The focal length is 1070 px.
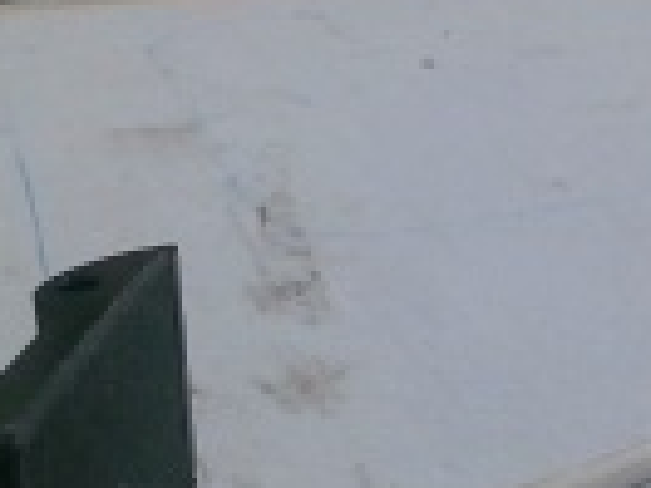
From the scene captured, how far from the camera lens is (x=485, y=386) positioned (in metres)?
0.229

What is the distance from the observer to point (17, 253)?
0.278 m

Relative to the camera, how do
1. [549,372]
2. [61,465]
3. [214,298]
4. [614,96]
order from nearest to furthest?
[61,465], [549,372], [214,298], [614,96]

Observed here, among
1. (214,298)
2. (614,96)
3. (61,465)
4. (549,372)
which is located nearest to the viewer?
(61,465)

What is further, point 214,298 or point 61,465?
point 214,298

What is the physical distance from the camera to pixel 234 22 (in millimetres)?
430

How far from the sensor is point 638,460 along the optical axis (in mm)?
201

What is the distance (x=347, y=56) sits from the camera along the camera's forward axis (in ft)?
1.314

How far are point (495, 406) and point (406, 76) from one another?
187mm

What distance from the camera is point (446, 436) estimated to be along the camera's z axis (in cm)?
21.5

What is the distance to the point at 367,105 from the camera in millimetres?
362

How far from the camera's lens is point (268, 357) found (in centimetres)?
23.9

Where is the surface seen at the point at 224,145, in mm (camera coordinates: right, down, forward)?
(-29, -30, 333)

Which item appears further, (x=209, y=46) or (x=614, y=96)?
(x=209, y=46)

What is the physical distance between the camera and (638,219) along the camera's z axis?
0.961 feet

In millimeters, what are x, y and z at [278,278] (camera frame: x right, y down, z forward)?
(-11, 9, 268)

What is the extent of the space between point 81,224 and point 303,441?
0.107m

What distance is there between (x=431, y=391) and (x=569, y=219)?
0.088 metres

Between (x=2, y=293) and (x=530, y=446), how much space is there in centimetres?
13.1

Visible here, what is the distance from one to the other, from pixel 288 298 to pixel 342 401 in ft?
0.135

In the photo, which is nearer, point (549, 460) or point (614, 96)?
point (549, 460)

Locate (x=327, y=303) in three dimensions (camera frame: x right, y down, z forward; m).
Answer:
(0.001, 0.014, 0.258)

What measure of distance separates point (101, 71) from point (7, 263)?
0.417ft
